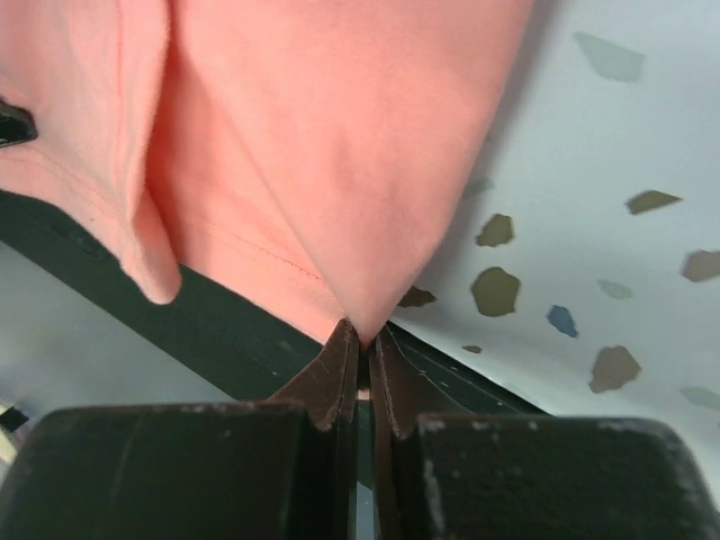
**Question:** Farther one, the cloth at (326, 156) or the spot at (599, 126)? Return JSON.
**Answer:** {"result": "cloth at (326, 156)"}

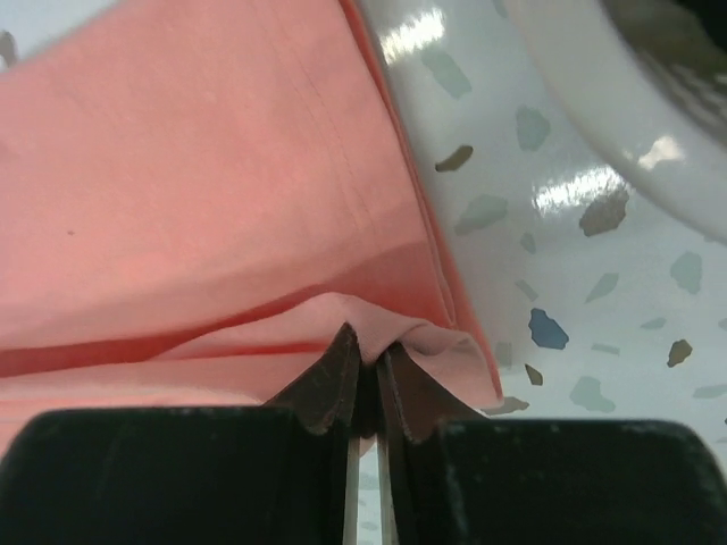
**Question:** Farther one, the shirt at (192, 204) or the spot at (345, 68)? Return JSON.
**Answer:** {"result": "shirt at (192, 204)"}

